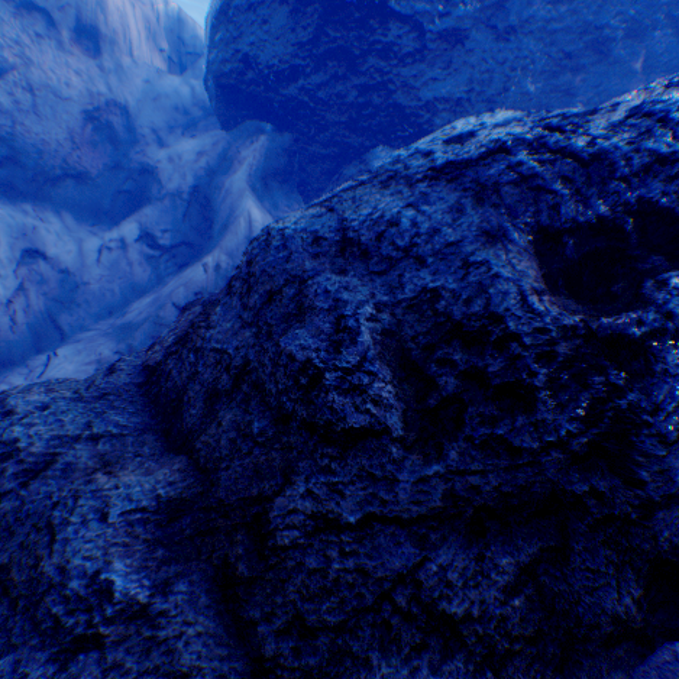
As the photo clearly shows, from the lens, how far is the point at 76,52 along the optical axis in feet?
23.4

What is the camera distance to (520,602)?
1.59 metres

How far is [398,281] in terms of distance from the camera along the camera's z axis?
1982mm

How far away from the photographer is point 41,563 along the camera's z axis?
1770 millimetres

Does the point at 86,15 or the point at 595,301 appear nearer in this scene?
the point at 595,301

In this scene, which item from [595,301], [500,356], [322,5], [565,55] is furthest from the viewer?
[565,55]

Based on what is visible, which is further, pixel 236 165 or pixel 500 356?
pixel 236 165

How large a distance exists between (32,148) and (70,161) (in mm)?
504

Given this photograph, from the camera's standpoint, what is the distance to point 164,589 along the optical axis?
1741 millimetres

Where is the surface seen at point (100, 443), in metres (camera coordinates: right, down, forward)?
(-1.18, 0.52, 2.25)

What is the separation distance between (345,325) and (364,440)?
1.53ft

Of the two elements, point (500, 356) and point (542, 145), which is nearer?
point (500, 356)

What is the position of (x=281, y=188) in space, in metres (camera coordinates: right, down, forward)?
(-0.91, -2.33, 7.28)

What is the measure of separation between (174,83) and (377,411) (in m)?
8.70

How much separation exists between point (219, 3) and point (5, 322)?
202 inches

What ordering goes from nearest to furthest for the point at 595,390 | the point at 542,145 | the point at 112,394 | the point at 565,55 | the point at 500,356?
the point at 595,390, the point at 500,356, the point at 542,145, the point at 112,394, the point at 565,55

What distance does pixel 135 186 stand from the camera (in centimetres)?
780

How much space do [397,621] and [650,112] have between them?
2.39 m

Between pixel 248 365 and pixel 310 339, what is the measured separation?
340mm

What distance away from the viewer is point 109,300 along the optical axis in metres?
7.11

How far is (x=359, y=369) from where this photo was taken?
1753 mm

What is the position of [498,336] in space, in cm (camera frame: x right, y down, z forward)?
(60, -1, 177)

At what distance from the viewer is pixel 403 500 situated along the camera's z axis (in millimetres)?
1641
